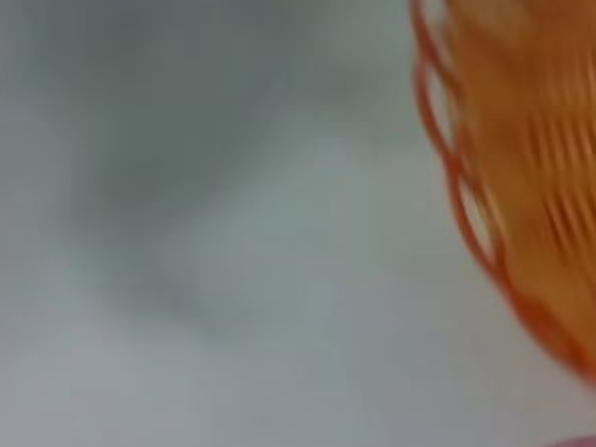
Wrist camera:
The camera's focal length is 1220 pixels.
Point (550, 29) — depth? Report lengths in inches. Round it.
13 in

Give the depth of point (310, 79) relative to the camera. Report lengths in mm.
369 mm

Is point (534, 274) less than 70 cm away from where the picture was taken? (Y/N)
Y

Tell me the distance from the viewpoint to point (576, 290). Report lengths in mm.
301 mm

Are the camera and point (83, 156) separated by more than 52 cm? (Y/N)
N

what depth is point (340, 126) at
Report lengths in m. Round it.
0.36 m

